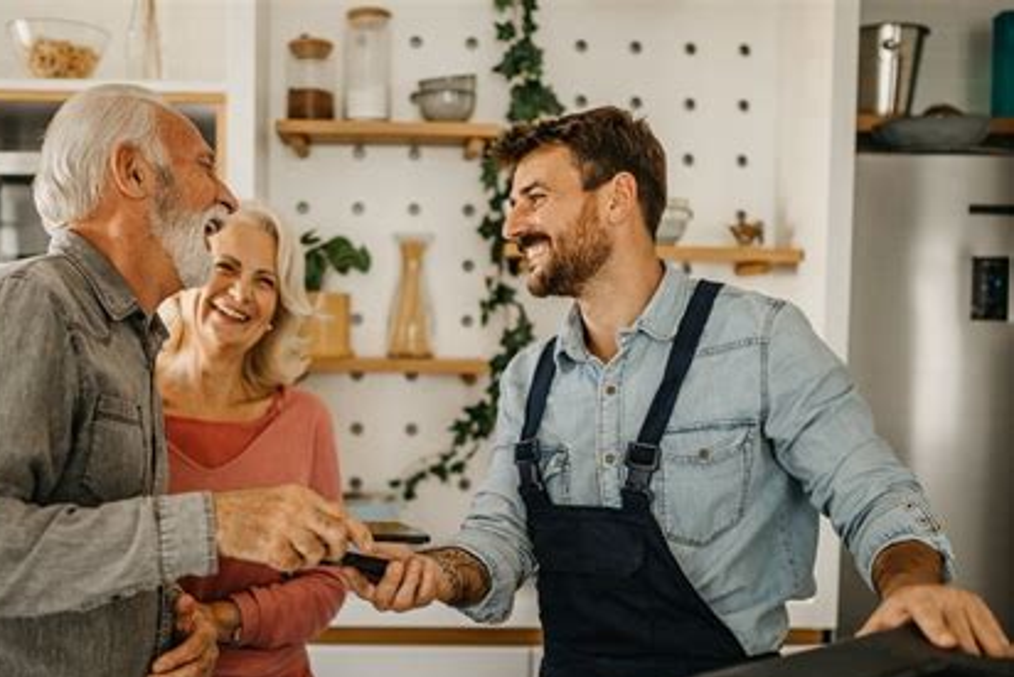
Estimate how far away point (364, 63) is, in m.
3.096
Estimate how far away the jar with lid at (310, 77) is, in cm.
304.3
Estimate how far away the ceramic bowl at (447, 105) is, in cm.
299.6
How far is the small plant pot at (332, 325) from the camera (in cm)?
303.1
